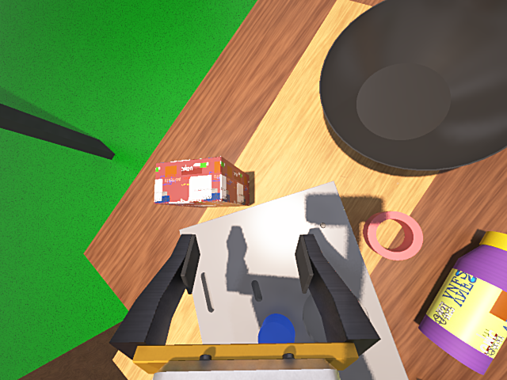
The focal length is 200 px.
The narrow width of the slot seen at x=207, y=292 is 0.3 inches.
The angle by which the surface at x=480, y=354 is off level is 9°.
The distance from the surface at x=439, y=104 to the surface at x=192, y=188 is 10.7 inches.
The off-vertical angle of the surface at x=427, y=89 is 90°.
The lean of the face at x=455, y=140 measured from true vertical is 48°.
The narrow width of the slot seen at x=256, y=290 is 0.3 inches.
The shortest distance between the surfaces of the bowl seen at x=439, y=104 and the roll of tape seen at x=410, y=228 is 1.7 inches.
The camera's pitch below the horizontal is 73°.
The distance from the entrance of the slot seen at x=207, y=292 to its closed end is 0.3 inches.
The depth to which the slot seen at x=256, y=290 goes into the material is 0.3 inches.
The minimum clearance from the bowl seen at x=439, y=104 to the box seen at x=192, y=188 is 4.1 inches.
